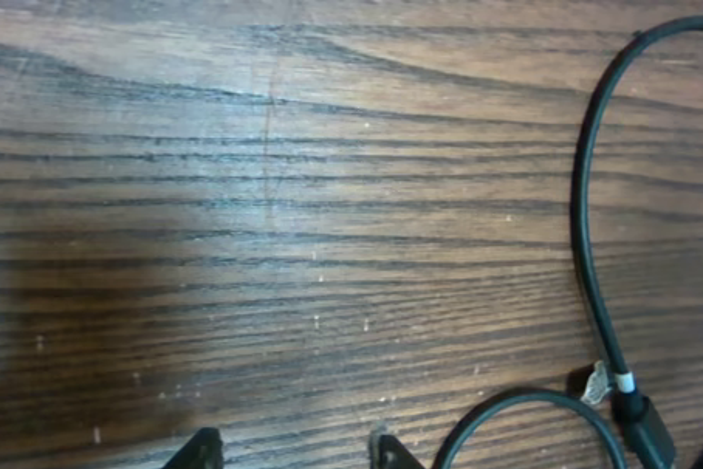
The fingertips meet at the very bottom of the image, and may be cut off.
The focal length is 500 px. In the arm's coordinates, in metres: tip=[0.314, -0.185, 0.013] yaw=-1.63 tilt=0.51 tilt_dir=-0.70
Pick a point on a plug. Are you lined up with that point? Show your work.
Plug: at (637, 417)
Going straight down, the gripper lands at: (268, 419)
Error right in the picture ~ 0.109 m
Error up in the picture ~ -0.008 m
Picture right, in the arm's axes = (cos(yaw), sin(yaw)) = (cos(-1.63), sin(-1.63)) = (-0.059, -0.998)
Picture up, in the arm's axes = (-sin(yaw), cos(yaw)) = (0.998, -0.059)
Move = error right * picture right + error up * picture up = 0.109 * (-0.059, -0.998) + (-0.008) * (0.998, -0.059) = (-0.014, -0.108) m
Goal = tip + move = (0.314, -0.185) + (-0.014, -0.108) = (0.300, -0.293) m
Length of the move = sqrt((-0.014)**2 + (-0.108)**2) = 0.109 m
Lined up (within 0.02 m)? 0.109 >= 0.02, so no
